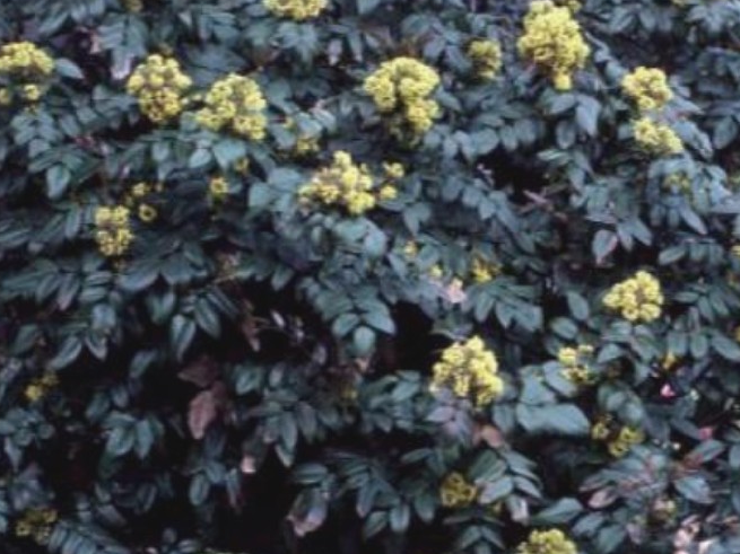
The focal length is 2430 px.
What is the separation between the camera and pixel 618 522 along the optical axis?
4456 millimetres

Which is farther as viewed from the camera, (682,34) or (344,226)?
(682,34)

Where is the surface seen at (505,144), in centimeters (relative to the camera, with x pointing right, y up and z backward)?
(27, 26, -479)

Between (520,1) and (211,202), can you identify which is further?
(520,1)

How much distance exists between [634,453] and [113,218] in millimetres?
1075

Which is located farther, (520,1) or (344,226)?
(520,1)

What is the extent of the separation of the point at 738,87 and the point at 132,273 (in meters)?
1.49

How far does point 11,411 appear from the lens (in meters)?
4.67

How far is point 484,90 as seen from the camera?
4938 millimetres

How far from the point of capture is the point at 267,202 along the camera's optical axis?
4.36 m

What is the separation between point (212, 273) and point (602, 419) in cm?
79

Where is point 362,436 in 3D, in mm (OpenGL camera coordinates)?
(-15, -304, -4641)

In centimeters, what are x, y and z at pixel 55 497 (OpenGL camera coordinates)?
(-61, -43, -474)

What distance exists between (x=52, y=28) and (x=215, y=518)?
40.1 inches

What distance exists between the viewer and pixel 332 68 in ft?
16.2

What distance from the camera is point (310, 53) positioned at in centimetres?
474

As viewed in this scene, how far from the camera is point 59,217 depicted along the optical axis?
4.66 m

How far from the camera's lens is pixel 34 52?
4.68 m

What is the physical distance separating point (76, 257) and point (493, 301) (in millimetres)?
806

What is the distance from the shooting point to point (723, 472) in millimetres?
4617

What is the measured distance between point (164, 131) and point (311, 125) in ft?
0.93
